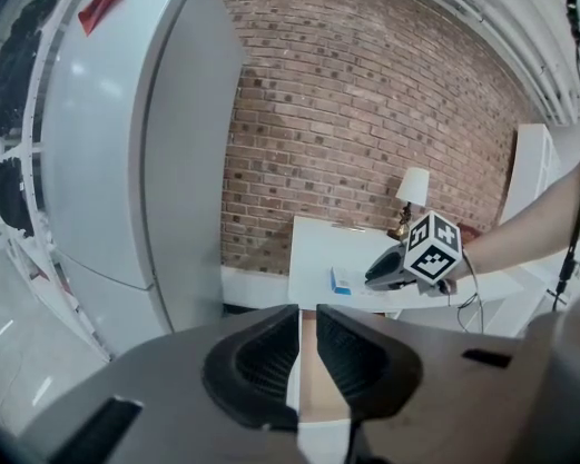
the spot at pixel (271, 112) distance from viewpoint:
69.7 centimetres.
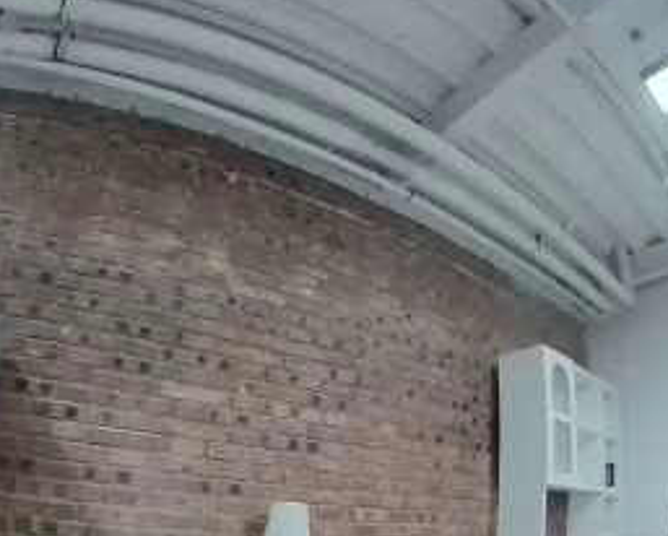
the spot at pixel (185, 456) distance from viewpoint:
105.5 centimetres.
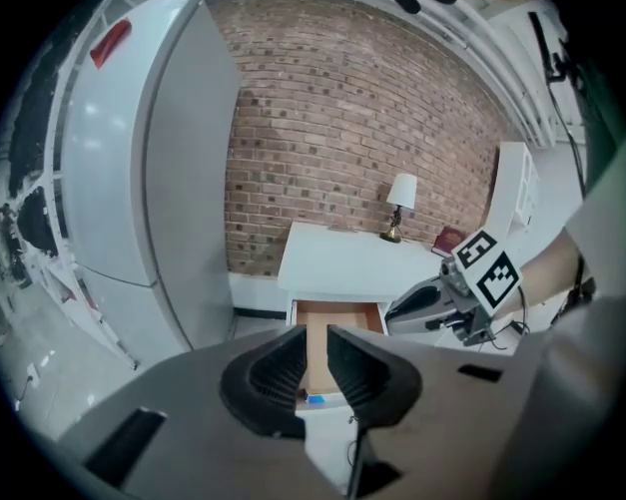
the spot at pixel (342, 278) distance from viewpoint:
38.3 centimetres.
